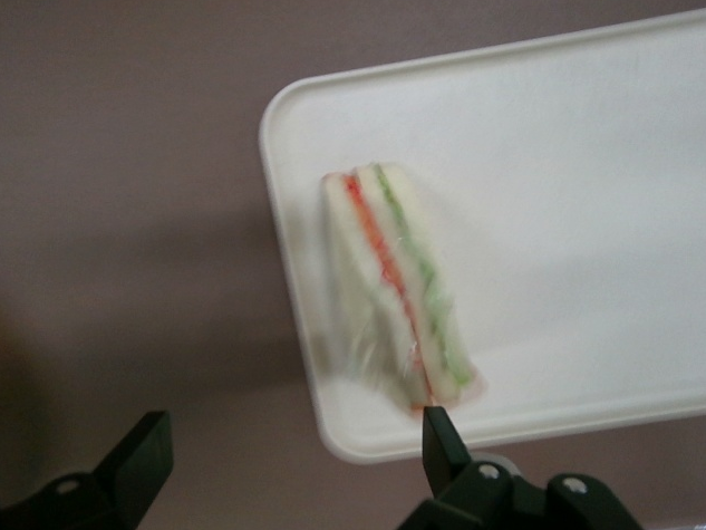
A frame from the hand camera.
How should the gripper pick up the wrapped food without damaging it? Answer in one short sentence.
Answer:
Grip it gently across its narrow sides, because it looks soft and easy to squash.
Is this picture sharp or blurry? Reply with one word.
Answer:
Blurry
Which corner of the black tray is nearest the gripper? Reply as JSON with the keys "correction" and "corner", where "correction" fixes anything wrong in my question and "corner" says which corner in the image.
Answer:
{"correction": "The tray is white, not black.", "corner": "bottom left"}
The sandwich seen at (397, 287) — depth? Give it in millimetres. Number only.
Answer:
275
